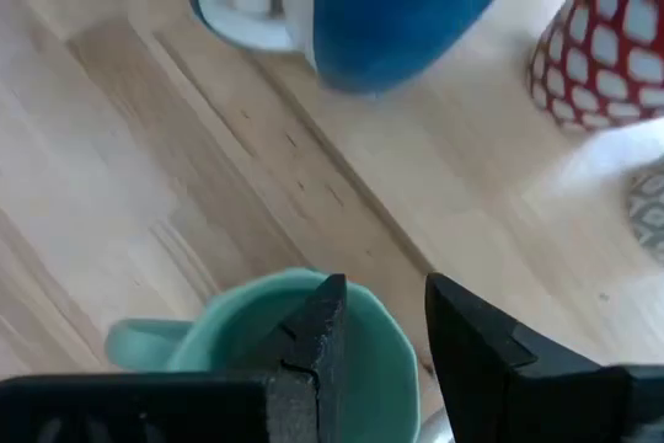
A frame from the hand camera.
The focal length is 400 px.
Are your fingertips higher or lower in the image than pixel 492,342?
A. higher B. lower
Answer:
A
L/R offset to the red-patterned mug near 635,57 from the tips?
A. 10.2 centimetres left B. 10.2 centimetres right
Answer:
B
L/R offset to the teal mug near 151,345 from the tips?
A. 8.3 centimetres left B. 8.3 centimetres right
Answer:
A
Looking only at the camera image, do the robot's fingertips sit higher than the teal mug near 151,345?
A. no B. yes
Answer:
B
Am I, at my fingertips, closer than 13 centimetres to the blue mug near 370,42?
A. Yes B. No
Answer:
A
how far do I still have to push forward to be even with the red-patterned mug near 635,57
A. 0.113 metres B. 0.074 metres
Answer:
B
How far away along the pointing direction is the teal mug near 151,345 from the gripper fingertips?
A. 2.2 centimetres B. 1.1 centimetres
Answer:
A
